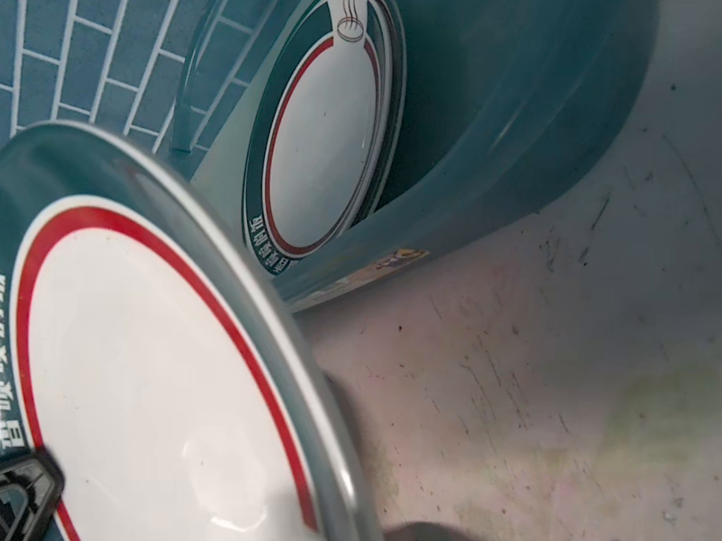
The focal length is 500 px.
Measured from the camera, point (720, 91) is 199 millimeters away.
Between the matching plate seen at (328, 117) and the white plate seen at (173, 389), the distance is 272 millimeters.
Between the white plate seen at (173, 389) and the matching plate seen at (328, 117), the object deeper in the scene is the matching plate.
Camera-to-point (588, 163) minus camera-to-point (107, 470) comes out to 70 millimeters.
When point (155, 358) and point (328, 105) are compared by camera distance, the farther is point (328, 105).
